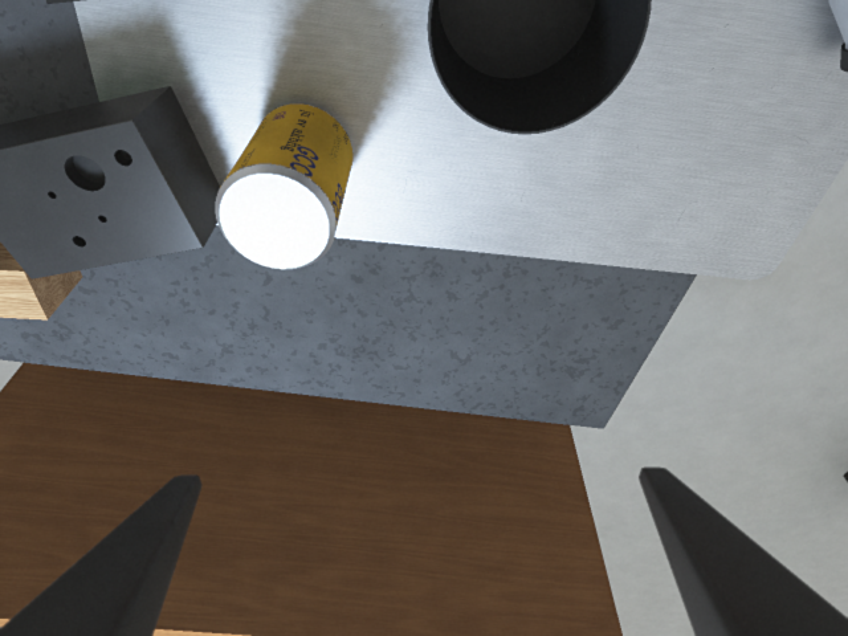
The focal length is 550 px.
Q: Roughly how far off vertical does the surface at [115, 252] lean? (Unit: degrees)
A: 90
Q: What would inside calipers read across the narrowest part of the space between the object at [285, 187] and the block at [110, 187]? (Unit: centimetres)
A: 4.1
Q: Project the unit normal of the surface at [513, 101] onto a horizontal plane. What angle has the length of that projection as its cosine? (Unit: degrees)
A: 4
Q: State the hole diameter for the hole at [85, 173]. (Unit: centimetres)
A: 2.5
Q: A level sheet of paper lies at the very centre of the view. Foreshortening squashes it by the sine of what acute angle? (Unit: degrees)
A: 50
